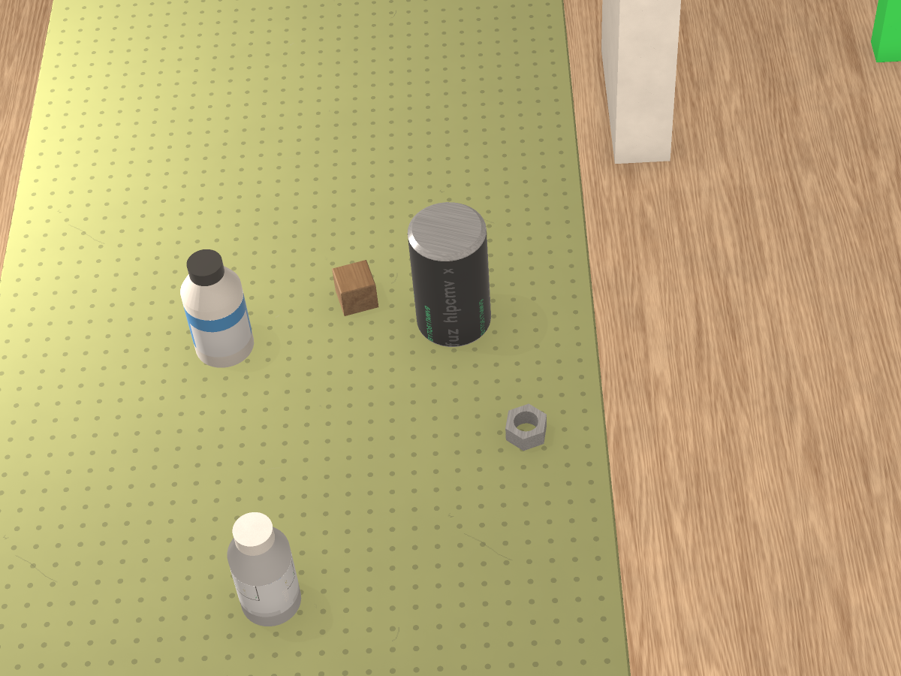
(1) Measure how far the can at 450,273 and the nut at 525,417 are from each other.
Solution: approximately 0.5 ft
(2) How far back from the lens is the bottle at 216,311?
Solution: approximately 4.7 ft
(3) what's the real distance the block at 355,288 to the bottle at 216,311
Solution: approximately 0.4 ft
(4) Tell me the distance from the viewpoint to the can at 450,273.
Solution: approximately 4.6 ft
(5) Which has more distance from the camera: the spot at pixel 436,478 or the spot at pixel 748,546?
Solution: the spot at pixel 748,546
(6) Depth estimate for the spot at pixel 517,435, please.
Solution: approximately 4.6 ft
(7) If you stretched a string from the spot at pixel 803,487 straight to the spot at pixel 436,478, how long would it be?
Solution: approximately 3.1 ft
(8) what is distance between the spot at pixel 189,261 and the spot at pixel 282,623
Solution: approximately 1.0 ft
